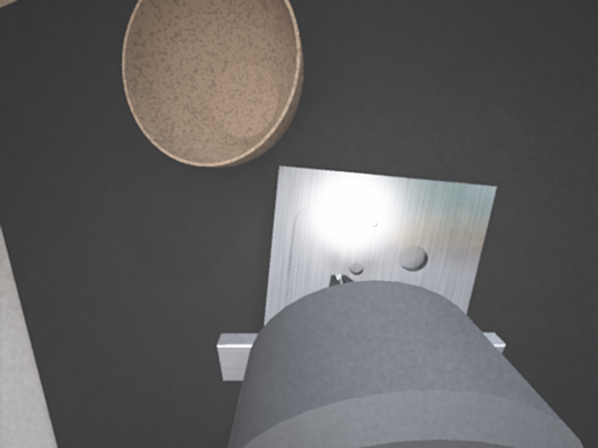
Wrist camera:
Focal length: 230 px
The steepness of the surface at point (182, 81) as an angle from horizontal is 53°.
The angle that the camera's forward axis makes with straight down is 14°.
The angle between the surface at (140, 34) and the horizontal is 87°.
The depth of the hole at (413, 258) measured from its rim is 0.8 cm.
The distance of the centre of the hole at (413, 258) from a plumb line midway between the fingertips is 5.4 cm.
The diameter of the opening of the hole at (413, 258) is 2.1 cm.
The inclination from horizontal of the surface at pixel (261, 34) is 50°.
